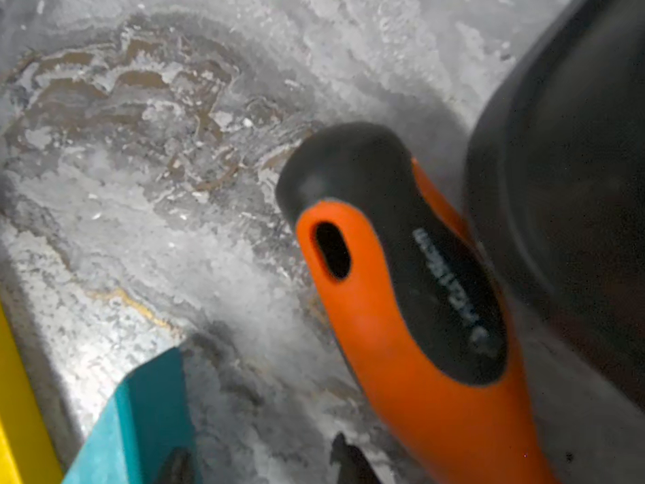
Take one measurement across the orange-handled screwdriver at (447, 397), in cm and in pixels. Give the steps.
Actual size ≈ 2.6 cm
Edges: (387, 425), (522, 363)
Apparent size = √((522 - 387)² + (425 - 363)²) = 149 px
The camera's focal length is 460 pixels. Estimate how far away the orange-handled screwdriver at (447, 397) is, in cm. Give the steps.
Depth = focal length · actual size / apparent size = 460 · 2.6 / 149 = 8.0 cm
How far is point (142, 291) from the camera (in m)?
0.123
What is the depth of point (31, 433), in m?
0.120
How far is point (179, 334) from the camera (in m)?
0.120
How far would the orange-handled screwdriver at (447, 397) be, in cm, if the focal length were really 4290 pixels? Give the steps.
Depth = focal length · actual size / apparent size = 4290 · 2.6 / 149 = 74.9 cm
